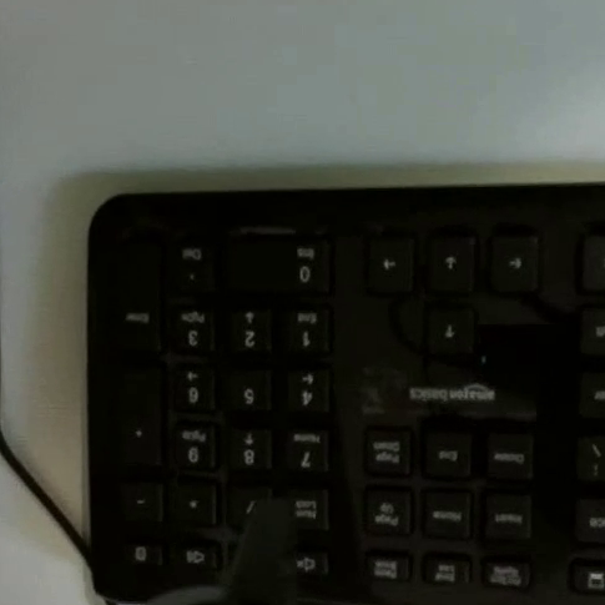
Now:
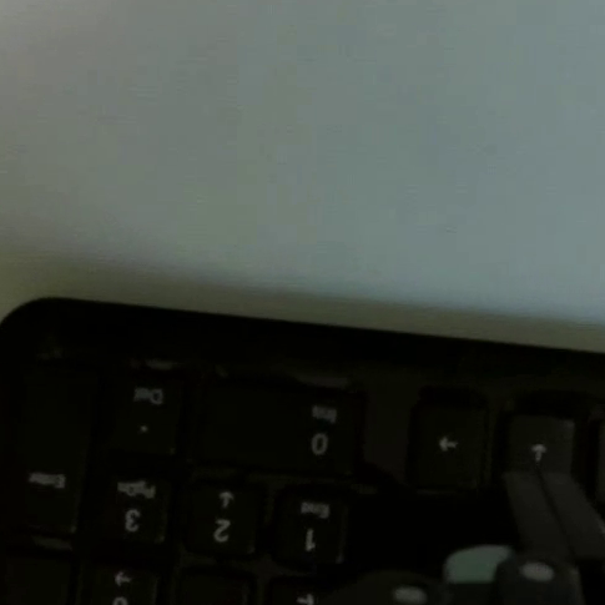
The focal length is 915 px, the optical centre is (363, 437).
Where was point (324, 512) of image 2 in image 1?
[313, 319]
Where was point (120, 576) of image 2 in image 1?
[190, 375]
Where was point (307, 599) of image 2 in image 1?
[308, 377]
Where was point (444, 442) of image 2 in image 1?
[387, 263]
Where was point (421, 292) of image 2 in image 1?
[371, 156]
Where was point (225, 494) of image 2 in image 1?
[248, 314]
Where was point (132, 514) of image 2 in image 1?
[192, 334]
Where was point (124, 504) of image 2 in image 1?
[187, 328]
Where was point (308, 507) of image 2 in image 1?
[302, 316]
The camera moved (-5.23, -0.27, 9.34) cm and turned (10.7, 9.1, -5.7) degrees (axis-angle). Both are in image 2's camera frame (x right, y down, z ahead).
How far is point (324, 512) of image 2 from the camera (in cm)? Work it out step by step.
In image 1: (313, 319)
Lens distortion: small
With the camera's turn undone = (313, 319) rotated by (-10.7, -9.1, 5.7) degrees = (169, 478)
Disparity in x = 169 - 324 = -155 px
Pixels from centre = 169 - 363 = -194 px
Depth = (focal length × move right - pixels from centre × move ahead) / disparity = (915 × (-5.23) - (-194) × 9.34) / (-155) = (-4785.45 - (-1811.96)) / (-155) = -2973.49 / (-155) = 19.2 cm
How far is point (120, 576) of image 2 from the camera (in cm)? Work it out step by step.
In image 1: (190, 375)
Lens distortion: small
With the camera's turn undone = (190, 375) rotated by (-10.7, -9.1, 5.7) degrees = (31, 522)
Disparity in x = 31 - 120 = -89 px
Pixels from centre = 31 - 363 = -332 px
Depth = (focal length × move right - pixels from centre × move ahead) / disparity = (915 × (-5.23) - (-332) × 9.34) / (-89) = (-4785.45 - (-3100.88)) / (-89) = -1684.57 / (-89) = 18.9 cm
